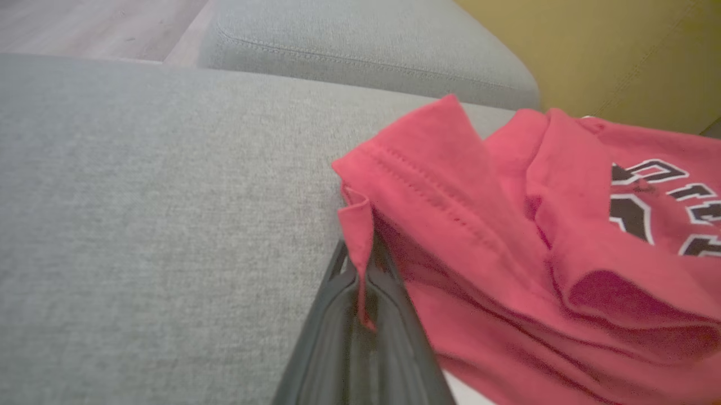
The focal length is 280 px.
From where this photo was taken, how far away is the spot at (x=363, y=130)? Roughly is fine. Approx. 0.17 m
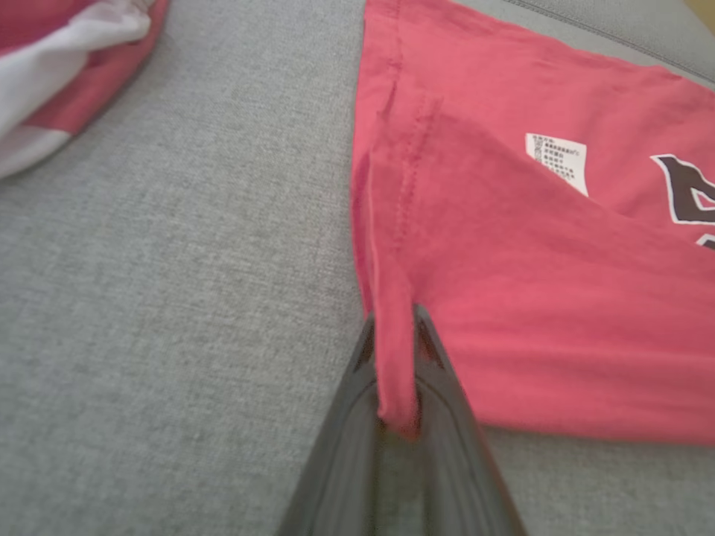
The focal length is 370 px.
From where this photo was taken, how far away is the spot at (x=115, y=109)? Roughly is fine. Approx. 0.13 m
